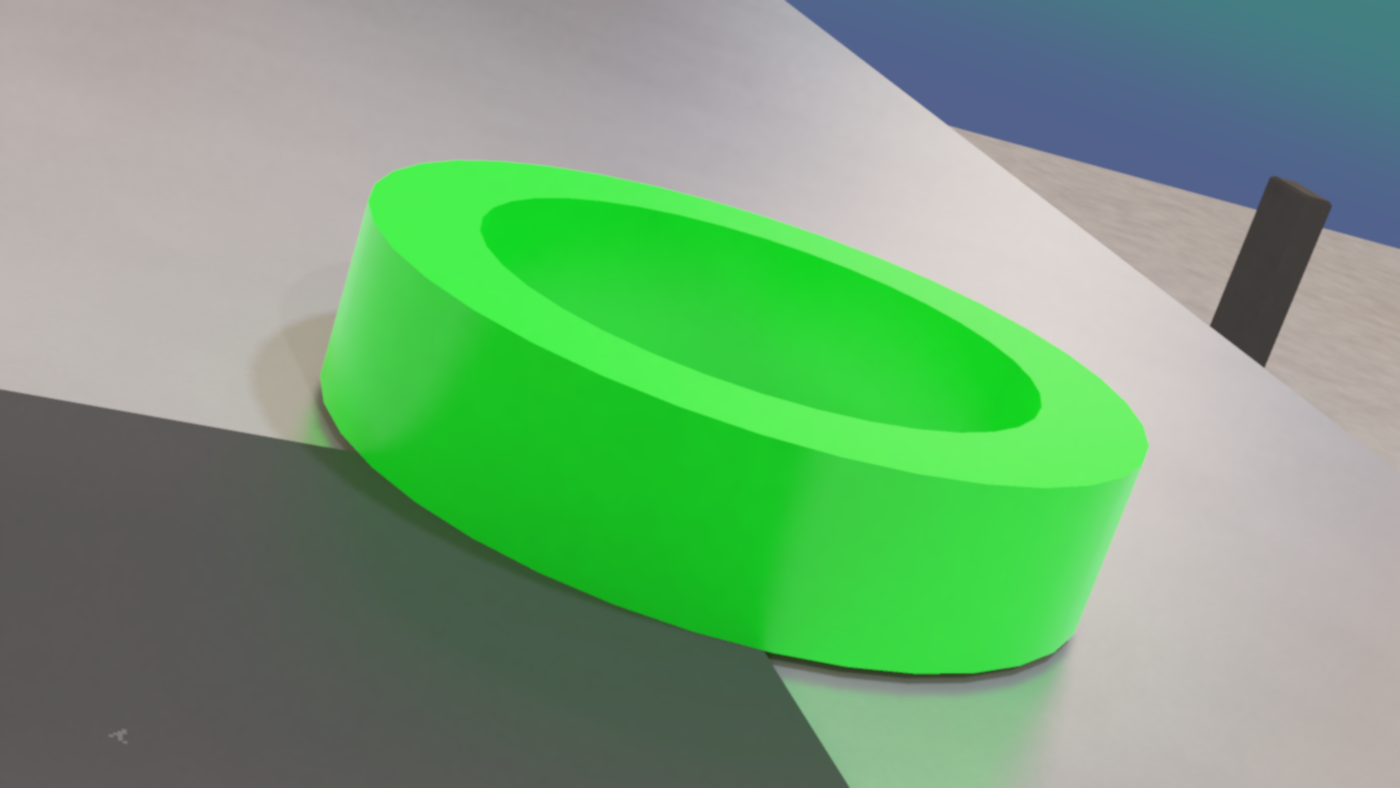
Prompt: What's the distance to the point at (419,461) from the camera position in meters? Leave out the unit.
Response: 0.244

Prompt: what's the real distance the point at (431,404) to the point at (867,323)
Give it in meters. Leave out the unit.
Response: 0.090

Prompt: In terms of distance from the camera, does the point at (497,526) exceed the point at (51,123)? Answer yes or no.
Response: No.

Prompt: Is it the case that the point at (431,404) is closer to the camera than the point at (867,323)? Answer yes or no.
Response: Yes.

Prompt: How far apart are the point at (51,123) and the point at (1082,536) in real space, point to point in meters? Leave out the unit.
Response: 0.188

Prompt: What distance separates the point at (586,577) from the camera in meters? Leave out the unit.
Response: 0.235

